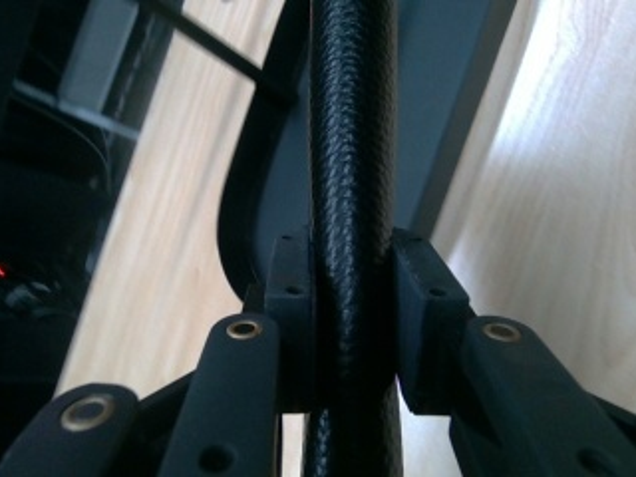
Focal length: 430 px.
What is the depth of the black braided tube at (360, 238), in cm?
9.5
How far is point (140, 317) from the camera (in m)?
0.41
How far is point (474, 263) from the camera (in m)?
0.22
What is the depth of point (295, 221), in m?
0.31
